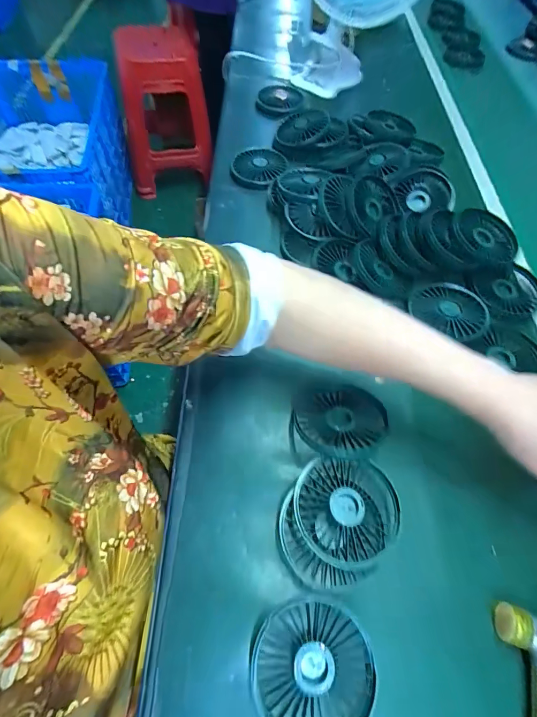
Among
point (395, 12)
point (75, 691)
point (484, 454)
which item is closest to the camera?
point (75, 691)

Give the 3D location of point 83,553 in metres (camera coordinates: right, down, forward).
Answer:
(-0.104, 0.110, 0.204)

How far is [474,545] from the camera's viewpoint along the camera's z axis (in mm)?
320

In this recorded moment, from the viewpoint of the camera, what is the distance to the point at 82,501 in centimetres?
21.4

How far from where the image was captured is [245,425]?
1.129ft

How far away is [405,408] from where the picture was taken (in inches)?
13.80

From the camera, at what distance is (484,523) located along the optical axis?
1.056 ft

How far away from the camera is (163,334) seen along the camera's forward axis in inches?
9.39

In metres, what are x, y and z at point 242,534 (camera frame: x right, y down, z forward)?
(-0.022, 0.150, 0.307)

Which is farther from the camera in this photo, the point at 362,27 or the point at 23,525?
the point at 362,27

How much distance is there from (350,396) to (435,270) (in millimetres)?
218

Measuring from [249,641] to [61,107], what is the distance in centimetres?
144.4

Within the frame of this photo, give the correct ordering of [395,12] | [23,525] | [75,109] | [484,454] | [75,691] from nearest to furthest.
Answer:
[23,525], [75,691], [484,454], [395,12], [75,109]

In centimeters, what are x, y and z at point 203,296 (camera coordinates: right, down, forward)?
(-4.4, -4.2, 23.7)

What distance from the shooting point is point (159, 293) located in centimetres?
21.7

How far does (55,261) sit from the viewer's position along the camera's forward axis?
0.570 feet

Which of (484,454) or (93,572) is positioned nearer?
(93,572)

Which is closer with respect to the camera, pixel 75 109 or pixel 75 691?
pixel 75 691

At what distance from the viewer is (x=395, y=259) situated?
1.455 ft

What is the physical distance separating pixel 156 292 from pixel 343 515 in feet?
0.76

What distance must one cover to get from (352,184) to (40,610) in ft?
1.65

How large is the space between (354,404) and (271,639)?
0.20 meters

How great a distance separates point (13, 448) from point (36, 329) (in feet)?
0.21
